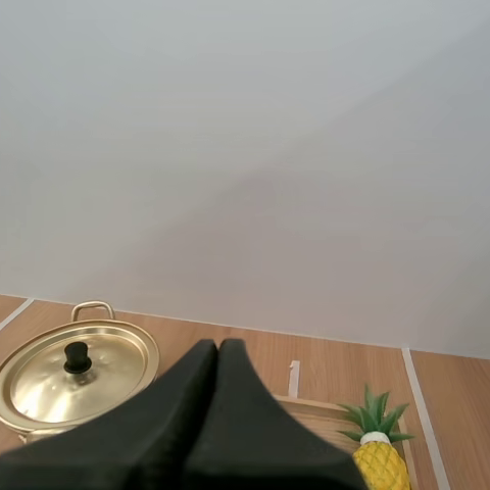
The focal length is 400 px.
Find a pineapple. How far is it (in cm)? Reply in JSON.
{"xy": [380, 453], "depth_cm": 36.7}
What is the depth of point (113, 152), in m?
0.531
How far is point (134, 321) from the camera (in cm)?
63.4
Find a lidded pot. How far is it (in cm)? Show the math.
Location: (74, 373)
Opposite edges: (4, 424), (137, 327)
Size in pixels = sqrt((137 - 4)^2 + (424 - 327)^2) = 165 px
Real size: about 17.0 cm
Distance = focal length * real size / size in pixels = 400 * 17.0 / 165 = 41.2 cm
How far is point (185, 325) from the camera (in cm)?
63.0
